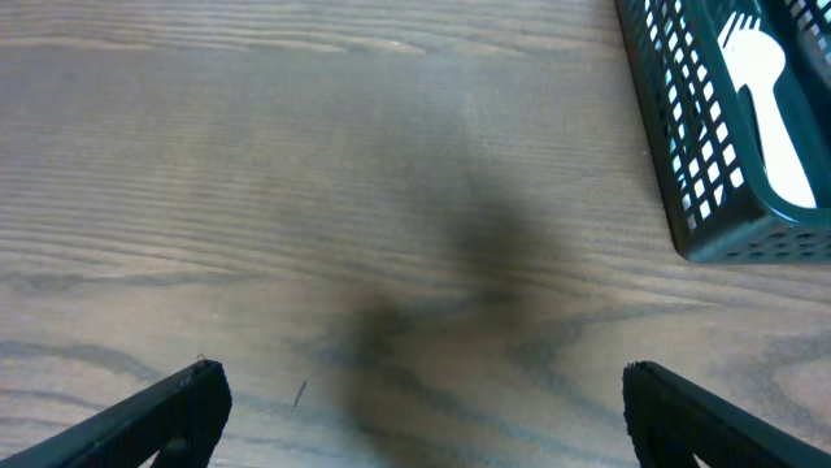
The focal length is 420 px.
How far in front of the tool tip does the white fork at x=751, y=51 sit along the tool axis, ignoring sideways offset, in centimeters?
24.5cm.
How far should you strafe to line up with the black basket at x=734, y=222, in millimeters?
Right 143mm.
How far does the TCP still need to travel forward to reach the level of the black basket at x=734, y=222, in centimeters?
10.2cm.
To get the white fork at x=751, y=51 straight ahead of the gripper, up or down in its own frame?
Up.
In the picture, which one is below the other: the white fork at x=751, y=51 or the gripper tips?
The gripper tips.
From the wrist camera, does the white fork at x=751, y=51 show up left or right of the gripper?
Right.
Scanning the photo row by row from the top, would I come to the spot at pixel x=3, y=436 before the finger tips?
No.
